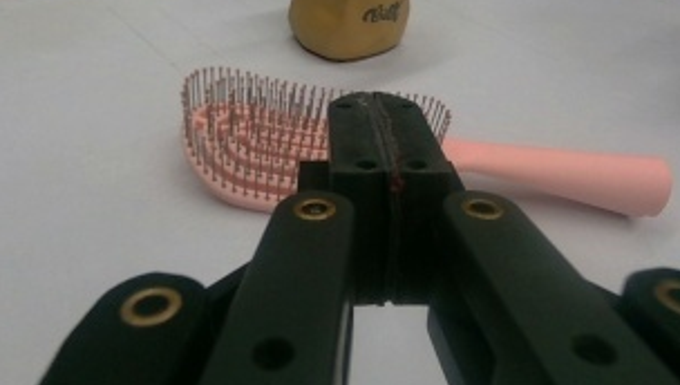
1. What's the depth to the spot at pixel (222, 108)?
0.233 meters
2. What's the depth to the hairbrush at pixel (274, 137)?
0.230 meters
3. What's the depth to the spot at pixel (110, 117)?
0.253 meters
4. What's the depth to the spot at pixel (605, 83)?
0.341 meters
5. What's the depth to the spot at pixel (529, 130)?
0.286 meters
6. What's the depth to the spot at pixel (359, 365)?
0.166 meters
